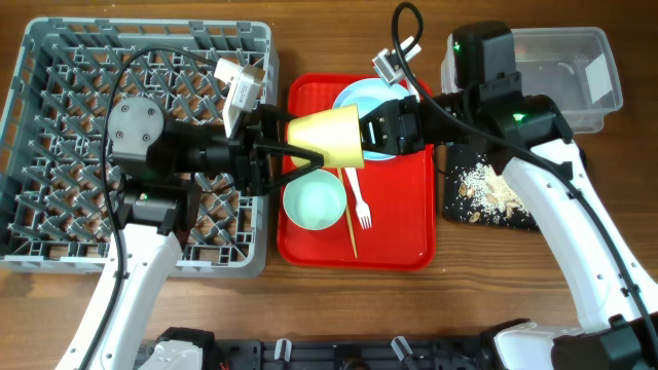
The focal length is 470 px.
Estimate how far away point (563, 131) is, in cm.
46.8
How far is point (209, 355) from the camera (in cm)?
69.2
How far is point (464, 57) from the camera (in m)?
0.523
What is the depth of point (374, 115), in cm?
56.8
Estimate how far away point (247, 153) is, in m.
0.553
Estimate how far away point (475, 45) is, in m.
0.506
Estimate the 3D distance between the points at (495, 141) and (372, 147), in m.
0.148
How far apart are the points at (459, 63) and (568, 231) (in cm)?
22.0
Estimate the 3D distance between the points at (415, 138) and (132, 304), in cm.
34.2
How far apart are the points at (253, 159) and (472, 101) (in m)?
0.261
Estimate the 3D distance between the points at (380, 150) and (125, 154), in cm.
28.5
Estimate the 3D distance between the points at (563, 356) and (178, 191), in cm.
43.4
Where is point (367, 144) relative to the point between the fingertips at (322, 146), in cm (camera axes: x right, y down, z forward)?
5.5, -0.4, 2.3
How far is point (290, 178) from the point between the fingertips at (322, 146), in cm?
6.2
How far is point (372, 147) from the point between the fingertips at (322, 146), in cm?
6.5
